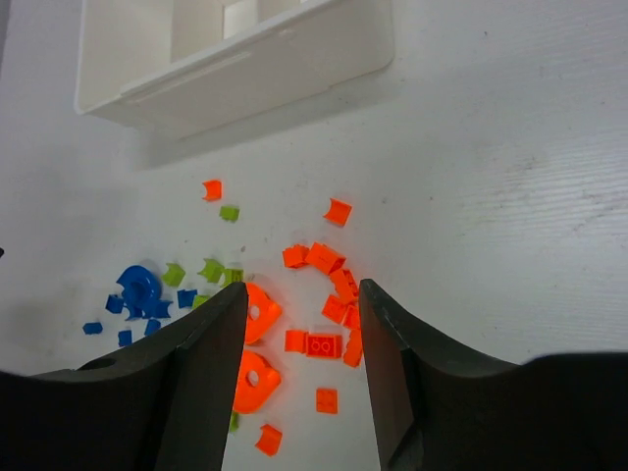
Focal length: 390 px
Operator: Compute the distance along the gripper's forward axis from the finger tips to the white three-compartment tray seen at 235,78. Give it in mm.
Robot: approx. 190 mm
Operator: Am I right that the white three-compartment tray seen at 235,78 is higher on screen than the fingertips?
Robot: yes
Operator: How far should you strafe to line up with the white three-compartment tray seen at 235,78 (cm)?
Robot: left by 5.2 cm
